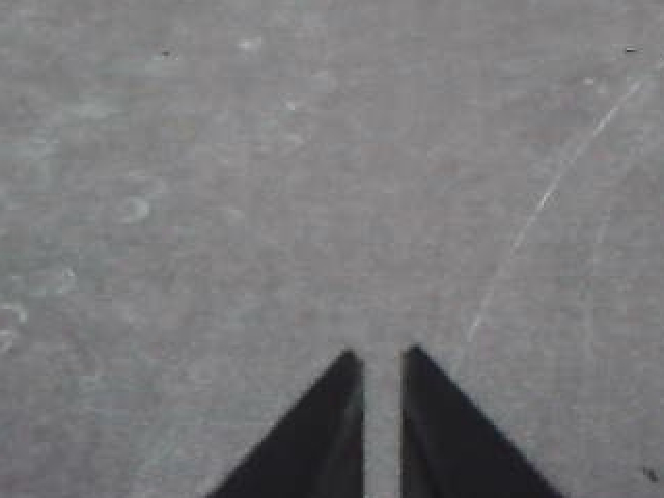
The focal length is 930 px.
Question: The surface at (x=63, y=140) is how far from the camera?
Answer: I'd say 38.7 cm.

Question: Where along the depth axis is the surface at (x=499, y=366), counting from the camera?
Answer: 28.5 cm or so.

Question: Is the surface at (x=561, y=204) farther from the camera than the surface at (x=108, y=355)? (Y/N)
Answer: Y.

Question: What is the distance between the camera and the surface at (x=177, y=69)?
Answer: The camera is 43.3 cm from the surface at (x=177, y=69).

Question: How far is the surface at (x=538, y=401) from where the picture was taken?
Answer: Close to 27.5 cm.

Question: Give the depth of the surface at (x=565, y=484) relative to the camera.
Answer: Maybe 25.3 cm.

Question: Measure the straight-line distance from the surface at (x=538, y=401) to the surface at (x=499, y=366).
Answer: 1.7 cm or so.

